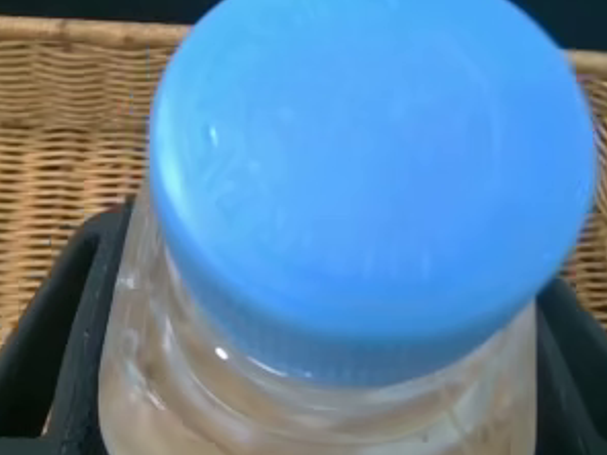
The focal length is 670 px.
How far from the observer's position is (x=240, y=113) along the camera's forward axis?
7.1 cm

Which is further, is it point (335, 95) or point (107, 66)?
point (107, 66)

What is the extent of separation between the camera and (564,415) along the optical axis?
0.311ft

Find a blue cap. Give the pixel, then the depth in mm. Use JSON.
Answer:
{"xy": [372, 152], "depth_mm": 70}

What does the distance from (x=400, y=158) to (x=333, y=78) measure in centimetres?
1.2

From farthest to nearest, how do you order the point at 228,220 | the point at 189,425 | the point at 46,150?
the point at 46,150 → the point at 189,425 → the point at 228,220

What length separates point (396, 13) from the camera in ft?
0.26

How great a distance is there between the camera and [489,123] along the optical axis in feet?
0.24

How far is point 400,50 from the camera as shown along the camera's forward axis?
0.248 ft

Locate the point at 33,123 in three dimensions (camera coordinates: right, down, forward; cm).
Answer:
(-13.5, -5.2, 32.3)

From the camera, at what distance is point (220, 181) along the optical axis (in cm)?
6.8

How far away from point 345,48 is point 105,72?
0.811 ft

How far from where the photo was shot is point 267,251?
0.215 ft

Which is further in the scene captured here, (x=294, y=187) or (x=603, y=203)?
(x=603, y=203)

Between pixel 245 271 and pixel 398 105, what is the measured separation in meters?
0.03

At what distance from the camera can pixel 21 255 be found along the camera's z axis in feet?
0.97

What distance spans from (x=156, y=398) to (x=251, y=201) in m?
0.04

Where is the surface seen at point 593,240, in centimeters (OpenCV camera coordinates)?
(14.0, 0.7, 33.6)
